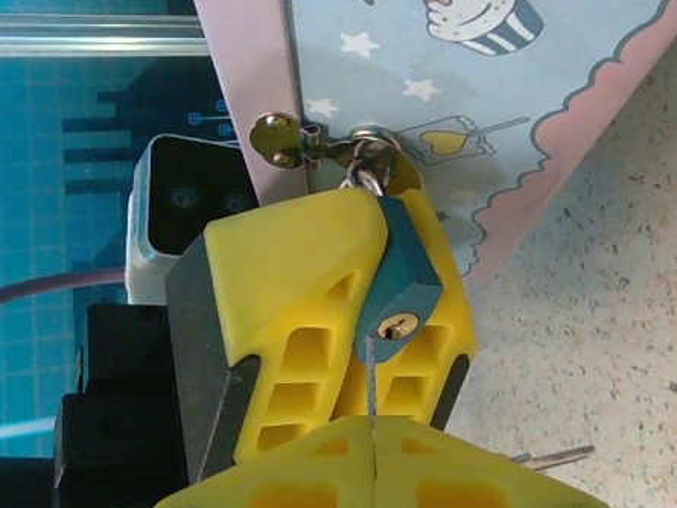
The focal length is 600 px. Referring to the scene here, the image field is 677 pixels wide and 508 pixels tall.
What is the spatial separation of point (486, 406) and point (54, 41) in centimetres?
75.6

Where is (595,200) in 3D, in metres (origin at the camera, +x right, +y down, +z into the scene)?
(0.092, -0.019, 0.209)

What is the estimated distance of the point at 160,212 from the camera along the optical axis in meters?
0.193

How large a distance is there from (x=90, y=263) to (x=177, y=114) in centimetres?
23.3

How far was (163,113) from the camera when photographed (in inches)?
32.57

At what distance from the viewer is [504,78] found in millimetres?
109

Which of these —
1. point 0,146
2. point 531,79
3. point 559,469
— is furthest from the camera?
point 0,146

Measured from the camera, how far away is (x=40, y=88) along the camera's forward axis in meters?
0.800

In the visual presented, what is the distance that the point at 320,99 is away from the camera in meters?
0.119

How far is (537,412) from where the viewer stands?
262mm

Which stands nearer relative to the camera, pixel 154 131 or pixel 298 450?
pixel 298 450

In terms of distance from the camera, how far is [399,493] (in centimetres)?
6.9

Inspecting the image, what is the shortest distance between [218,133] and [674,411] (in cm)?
74.4

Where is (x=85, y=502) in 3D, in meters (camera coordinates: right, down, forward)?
(-0.059, 0.058, 0.144)

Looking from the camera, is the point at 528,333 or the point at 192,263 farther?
the point at 528,333

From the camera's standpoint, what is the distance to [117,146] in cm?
80.7

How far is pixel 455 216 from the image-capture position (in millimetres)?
155

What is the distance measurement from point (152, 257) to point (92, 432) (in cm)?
5.8

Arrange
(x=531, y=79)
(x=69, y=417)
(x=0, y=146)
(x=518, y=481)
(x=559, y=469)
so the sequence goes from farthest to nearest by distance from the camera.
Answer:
(x=0, y=146)
(x=559, y=469)
(x=69, y=417)
(x=531, y=79)
(x=518, y=481)

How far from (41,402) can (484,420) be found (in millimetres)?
606

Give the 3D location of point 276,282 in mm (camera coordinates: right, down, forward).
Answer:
(-11, 5, 110)

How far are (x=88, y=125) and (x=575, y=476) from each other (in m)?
0.757

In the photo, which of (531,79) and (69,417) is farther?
(69,417)
